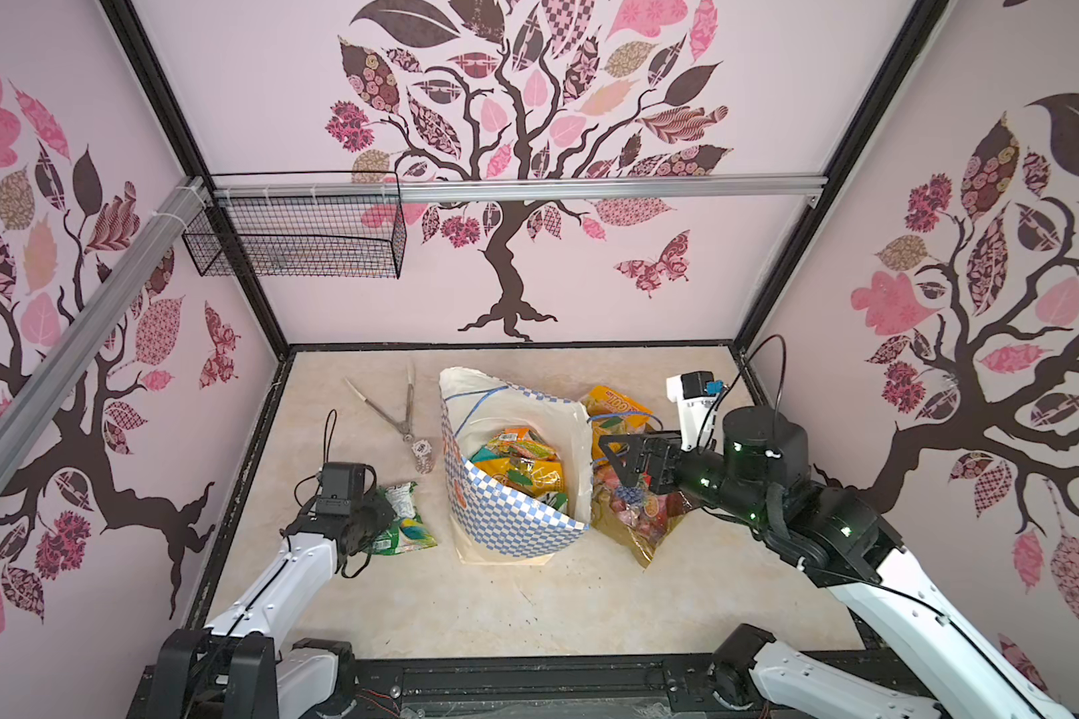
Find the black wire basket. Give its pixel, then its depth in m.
(283, 238), 1.241 m
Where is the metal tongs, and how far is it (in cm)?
(407, 433), 106.1 cm
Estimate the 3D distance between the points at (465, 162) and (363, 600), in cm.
82.8
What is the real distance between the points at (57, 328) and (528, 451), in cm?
72.8
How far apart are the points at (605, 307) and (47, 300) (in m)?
1.040
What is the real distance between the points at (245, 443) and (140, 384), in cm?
36.3
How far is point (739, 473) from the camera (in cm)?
48.5
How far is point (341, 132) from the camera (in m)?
0.873
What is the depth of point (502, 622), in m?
0.829
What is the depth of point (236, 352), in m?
1.073
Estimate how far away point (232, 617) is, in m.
0.461
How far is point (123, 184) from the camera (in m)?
0.745
